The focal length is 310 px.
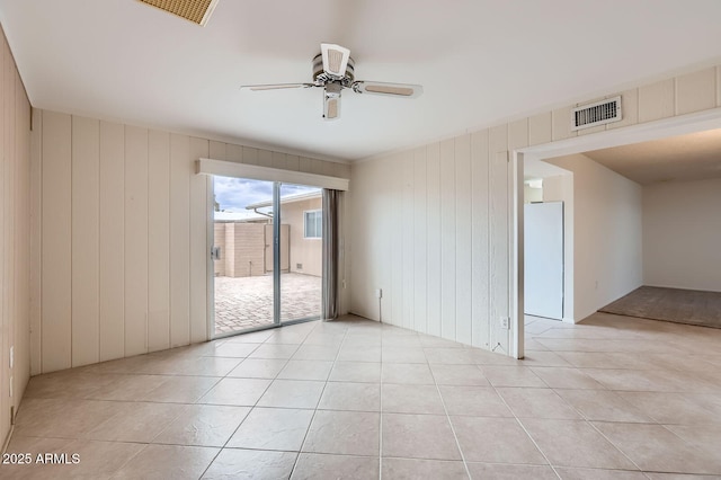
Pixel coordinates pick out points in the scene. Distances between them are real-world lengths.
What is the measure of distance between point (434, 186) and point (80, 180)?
3.74 metres

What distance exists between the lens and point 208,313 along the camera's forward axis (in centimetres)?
377

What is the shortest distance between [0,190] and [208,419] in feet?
6.12

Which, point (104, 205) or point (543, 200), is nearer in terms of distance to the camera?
point (104, 205)

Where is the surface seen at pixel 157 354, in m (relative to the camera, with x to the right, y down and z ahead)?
(-2.17, 1.22, 3.33)

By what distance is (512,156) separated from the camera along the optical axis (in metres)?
3.22

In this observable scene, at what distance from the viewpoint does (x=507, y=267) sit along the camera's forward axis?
3.24m

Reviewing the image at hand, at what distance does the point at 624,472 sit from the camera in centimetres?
165

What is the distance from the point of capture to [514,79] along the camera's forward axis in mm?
2412

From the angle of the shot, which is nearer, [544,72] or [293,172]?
[544,72]

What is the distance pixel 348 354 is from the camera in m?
3.34

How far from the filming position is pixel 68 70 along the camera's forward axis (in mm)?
2246

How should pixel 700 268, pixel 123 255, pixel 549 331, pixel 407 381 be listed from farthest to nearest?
1. pixel 700 268
2. pixel 549 331
3. pixel 123 255
4. pixel 407 381

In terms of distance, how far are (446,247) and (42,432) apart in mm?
3749

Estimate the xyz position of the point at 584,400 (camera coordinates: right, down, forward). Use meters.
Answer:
(1.71, 1.23, 2.39)

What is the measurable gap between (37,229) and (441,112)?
3870 millimetres

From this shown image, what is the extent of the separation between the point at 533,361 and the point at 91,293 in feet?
14.5

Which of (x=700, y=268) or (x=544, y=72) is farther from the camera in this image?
(x=700, y=268)

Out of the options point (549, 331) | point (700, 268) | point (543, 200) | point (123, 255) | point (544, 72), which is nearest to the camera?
point (544, 72)

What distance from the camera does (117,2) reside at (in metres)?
1.60

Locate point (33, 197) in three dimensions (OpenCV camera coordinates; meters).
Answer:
(-2.92, -0.38, 2.79)

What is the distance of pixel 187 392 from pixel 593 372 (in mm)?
3573

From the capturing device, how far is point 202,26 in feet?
5.44
